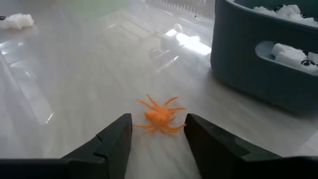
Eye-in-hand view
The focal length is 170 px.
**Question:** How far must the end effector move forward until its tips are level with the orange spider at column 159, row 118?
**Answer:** 0.7 centimeters

